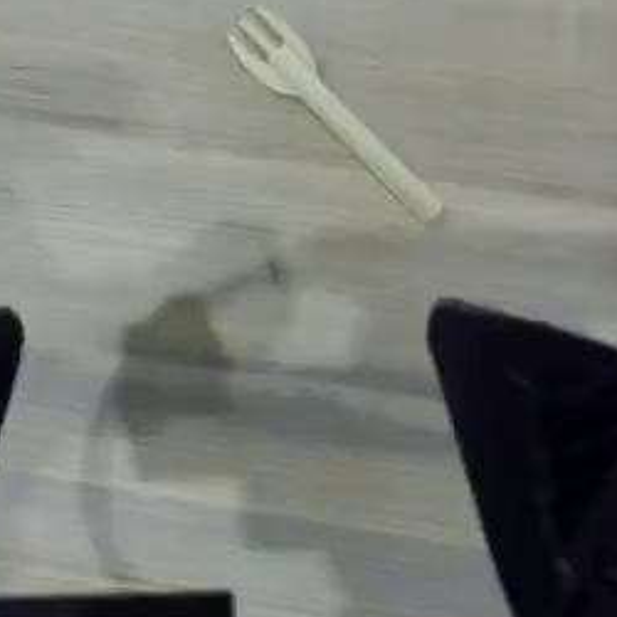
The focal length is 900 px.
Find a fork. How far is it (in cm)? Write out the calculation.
Position in the image: (270, 48)
Endpoints: (241, 20), (436, 215)
Apparent size = √((436 - 241)² + (215 - 20)²) = 276 px
Real size ≈ 11.2 cm
Distance from the camera = focal length × real size / apparent size = 900 × 11.2 / 276 = 36.5 cm
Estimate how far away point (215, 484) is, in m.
0.37
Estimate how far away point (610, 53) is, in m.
0.37
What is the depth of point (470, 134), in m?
0.37
